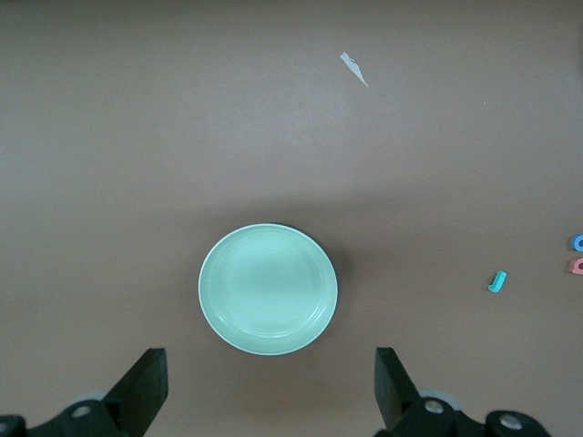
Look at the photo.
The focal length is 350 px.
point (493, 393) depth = 55.0 centimetres
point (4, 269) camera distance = 53.1 centimetres
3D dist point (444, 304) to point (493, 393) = 17.4 centimetres
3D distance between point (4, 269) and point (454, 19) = 73.4 centimetres
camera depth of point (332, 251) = 51.5 centimetres
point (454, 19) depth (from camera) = 45.6 centimetres
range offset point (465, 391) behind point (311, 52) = 8.3 centimetres
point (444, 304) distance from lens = 52.6 centimetres
